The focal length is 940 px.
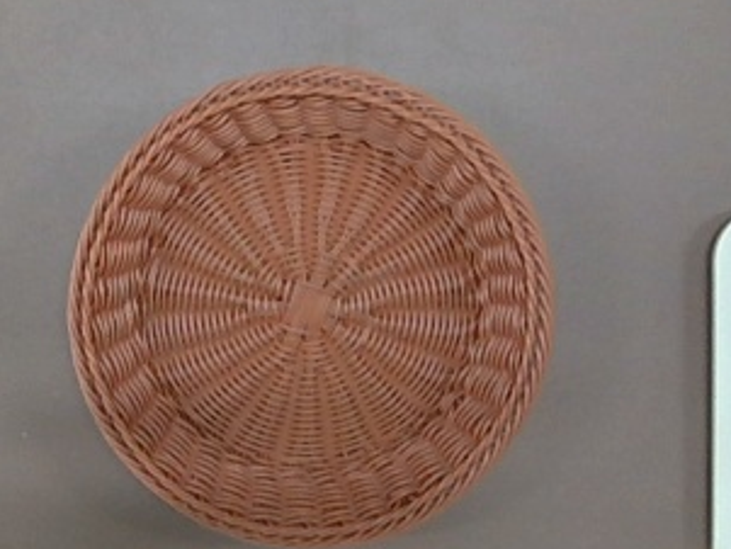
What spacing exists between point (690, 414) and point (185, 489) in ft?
1.130

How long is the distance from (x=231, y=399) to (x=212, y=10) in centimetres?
25.1

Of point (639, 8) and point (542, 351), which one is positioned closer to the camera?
point (542, 351)

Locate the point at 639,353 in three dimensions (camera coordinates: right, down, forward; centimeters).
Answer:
(18.3, 5.4, 65.1)

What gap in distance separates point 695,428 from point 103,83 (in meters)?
0.458

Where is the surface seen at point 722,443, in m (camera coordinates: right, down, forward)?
(0.242, 0.116, 0.659)

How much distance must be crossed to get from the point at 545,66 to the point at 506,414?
0.225 meters

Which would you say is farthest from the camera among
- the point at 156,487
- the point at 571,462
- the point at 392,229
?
the point at 571,462

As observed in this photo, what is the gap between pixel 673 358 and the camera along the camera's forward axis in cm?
65.3

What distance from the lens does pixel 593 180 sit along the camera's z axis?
638 millimetres

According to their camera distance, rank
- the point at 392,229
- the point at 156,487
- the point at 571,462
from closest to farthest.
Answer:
1. the point at 156,487
2. the point at 392,229
3. the point at 571,462

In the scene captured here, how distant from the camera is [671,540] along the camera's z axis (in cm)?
66.4

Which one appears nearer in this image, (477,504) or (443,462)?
(443,462)

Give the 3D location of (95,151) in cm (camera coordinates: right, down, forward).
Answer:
(-17.6, -8.0, 60.5)

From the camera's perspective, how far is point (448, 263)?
618 mm

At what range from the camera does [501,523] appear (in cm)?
65.2

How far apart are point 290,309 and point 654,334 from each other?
246mm

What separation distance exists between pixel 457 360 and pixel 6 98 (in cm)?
33.8

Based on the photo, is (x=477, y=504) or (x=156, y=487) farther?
(x=477, y=504)

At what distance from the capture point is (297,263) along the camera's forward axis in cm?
60.8

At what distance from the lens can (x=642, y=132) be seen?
0.638 m

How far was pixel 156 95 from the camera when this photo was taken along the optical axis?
0.606 metres

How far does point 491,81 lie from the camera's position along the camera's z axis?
0.626 meters
